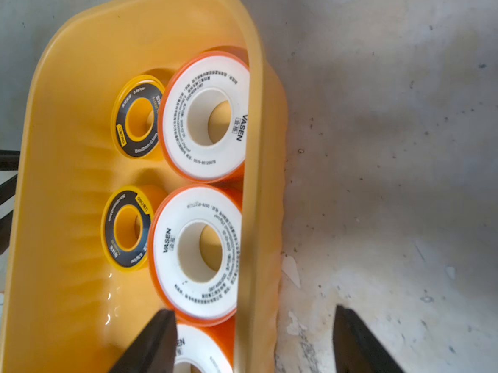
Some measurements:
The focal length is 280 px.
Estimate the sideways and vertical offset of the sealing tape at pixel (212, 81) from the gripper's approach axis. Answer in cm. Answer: Left by 2.0 cm, then up by 5.4 cm.
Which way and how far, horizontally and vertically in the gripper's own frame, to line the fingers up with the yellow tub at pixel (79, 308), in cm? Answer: Left by 11.5 cm, then down by 8.3 cm.
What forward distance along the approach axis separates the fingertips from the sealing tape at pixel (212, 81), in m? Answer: About 0.102 m.
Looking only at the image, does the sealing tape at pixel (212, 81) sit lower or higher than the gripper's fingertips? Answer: Higher.
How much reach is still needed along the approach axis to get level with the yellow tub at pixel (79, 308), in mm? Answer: About 70 mm.
